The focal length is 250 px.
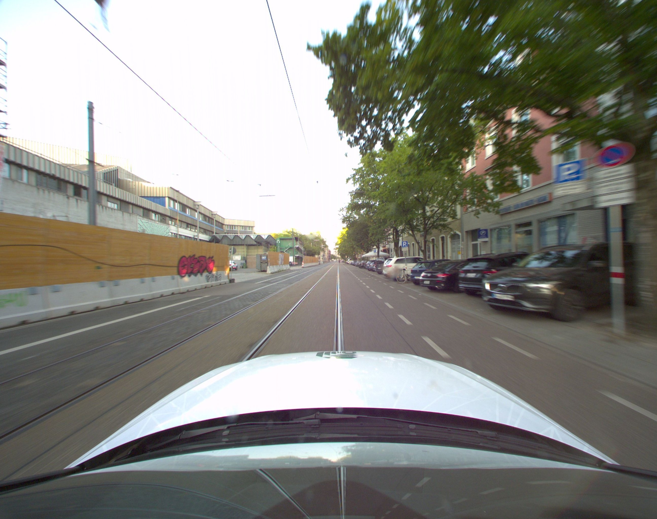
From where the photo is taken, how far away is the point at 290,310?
24.8 feet

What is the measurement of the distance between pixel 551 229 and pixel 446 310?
9454 millimetres

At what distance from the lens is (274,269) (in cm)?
3584

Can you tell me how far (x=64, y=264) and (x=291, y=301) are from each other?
24.2 ft

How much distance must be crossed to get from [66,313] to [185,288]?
20.0 ft

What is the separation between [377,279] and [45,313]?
58.5 feet

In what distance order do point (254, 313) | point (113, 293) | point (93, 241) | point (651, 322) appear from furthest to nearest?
point (113, 293)
point (93, 241)
point (254, 313)
point (651, 322)

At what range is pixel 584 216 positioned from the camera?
10526 mm

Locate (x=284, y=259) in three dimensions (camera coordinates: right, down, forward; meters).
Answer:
(-8.36, 0.23, 42.57)

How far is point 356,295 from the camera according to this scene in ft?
34.6

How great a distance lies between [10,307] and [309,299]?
8.28 metres

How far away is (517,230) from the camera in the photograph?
14.4 m

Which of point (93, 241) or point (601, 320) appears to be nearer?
point (601, 320)

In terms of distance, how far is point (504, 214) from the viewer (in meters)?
15.4

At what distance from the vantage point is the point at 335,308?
7736mm

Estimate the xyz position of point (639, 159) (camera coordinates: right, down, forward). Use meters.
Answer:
(5.65, -1.79, 4.53)

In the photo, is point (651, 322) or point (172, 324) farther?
point (172, 324)

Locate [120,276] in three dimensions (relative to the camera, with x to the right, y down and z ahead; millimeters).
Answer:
(-8631, 749, 9960)

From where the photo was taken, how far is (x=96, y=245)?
29.4ft

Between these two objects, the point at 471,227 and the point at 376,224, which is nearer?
the point at 471,227

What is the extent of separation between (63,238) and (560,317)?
552 inches

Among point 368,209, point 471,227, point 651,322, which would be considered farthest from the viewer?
point 368,209

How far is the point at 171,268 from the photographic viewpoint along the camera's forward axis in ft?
42.9
